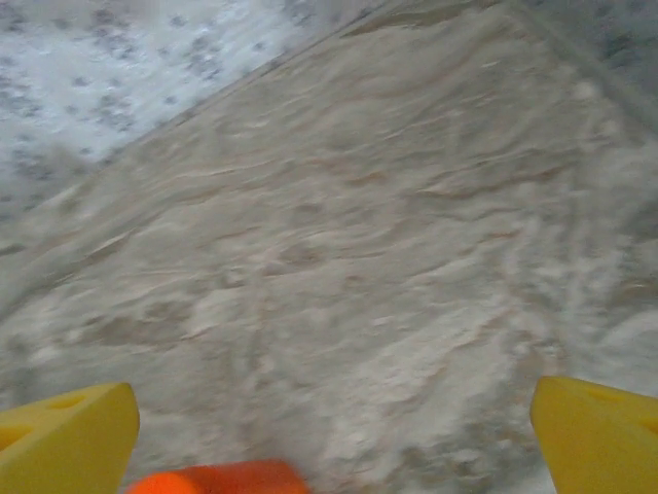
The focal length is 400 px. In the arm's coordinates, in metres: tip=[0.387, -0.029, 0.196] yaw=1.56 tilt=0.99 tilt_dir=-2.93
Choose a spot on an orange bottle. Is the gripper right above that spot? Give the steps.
Orange bottle: pixel (265, 475)
Going straight down, the gripper lands at: (431, 441)
Offset right in the image: about -0.093 m
Offset up in the image: about -0.016 m
Image right, in the arm's axes = (cos(yaw), sin(yaw)) = (cos(1.56), sin(1.56)) = (0.011, 1.000)
Image up, in the arm's axes = (-sin(yaw), cos(yaw)) = (-1.000, 0.011)
Move = offset right * image right + offset up * image up = -0.093 * (0.011, 1.000) + (-0.016) * (-1.000, 0.011) = (0.015, -0.093) m
New position = tip + move = (0.387, -0.029) + (0.015, -0.093) = (0.402, -0.122) m
Distance to move = sqrt(0.015^2 + (-0.093)^2) = 0.094 m
Lined up (within 0.02 m)? 0.094 >= 0.02, so no
